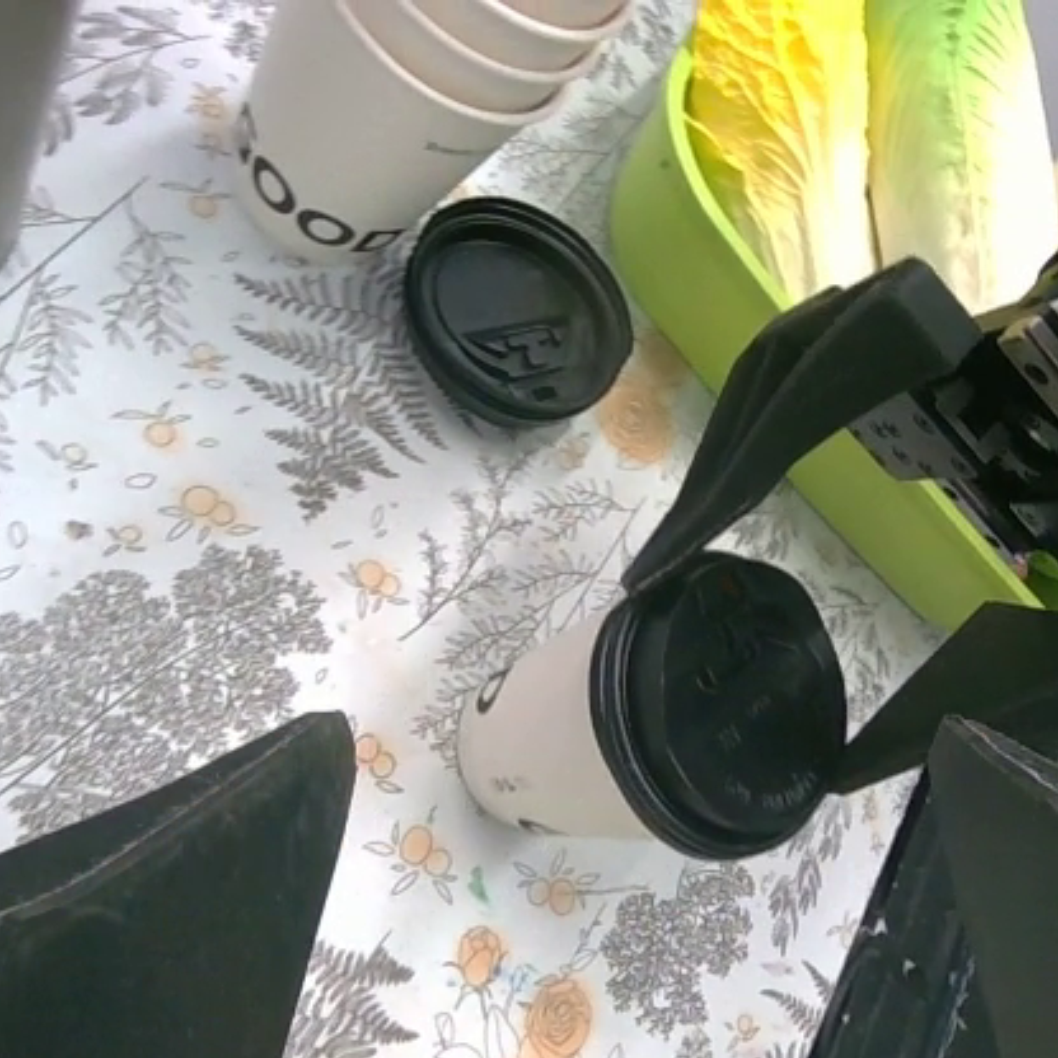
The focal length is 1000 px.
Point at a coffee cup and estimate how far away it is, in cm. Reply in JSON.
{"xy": [680, 718], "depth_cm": 26.6}
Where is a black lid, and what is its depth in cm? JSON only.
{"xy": [515, 306], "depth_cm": 39.5}
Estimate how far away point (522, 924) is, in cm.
35.3
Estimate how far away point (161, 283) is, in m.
0.326
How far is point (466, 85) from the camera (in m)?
0.276
